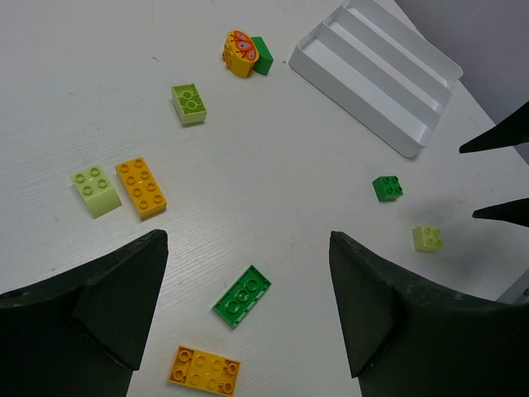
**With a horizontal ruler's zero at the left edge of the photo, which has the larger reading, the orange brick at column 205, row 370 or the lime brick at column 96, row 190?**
The orange brick

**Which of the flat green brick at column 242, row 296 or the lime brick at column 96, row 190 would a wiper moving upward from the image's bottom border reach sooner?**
The flat green brick

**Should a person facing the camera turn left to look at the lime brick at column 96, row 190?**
No

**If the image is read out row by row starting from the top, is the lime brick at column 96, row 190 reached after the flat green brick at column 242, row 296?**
No

